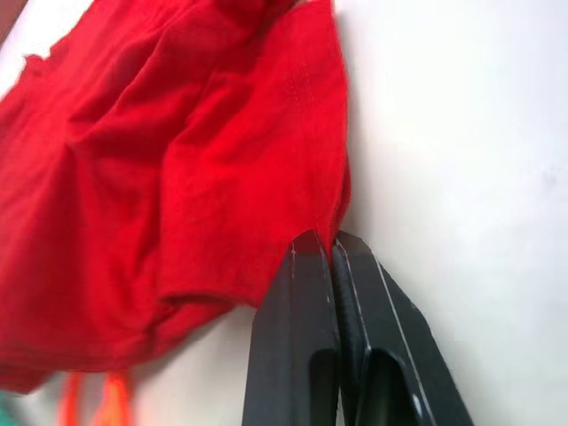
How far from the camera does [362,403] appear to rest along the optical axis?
0.061 metres

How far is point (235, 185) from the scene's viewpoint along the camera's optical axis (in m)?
0.124

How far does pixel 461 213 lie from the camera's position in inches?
3.62

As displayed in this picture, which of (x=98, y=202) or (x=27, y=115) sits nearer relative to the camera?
(x=98, y=202)

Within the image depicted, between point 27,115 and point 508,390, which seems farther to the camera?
point 27,115

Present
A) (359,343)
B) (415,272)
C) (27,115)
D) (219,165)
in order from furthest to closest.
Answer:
(27,115), (219,165), (415,272), (359,343)

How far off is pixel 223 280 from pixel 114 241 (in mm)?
69

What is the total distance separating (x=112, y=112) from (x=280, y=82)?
79 millimetres

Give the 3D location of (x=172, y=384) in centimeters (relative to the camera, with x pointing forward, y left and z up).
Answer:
(11.9, 3.8, -5.9)

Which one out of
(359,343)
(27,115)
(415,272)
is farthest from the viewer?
(27,115)

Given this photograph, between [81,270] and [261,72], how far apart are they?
112 millimetres

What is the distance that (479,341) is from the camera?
0.079 m

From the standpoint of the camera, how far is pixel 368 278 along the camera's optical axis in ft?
0.227

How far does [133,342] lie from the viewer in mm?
122

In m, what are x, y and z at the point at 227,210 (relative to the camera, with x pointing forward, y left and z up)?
(0.118, 0.019, 0.001)

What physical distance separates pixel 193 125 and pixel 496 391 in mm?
134

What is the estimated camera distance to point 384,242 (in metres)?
0.098

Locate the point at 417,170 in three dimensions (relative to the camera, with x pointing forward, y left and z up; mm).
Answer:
(102, -39, 12)

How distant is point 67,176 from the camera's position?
16.1 centimetres

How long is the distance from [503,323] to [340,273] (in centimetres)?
4.0

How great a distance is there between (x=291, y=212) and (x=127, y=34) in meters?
0.182

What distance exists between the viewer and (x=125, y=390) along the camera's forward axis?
129 millimetres

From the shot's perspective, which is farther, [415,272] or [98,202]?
[98,202]
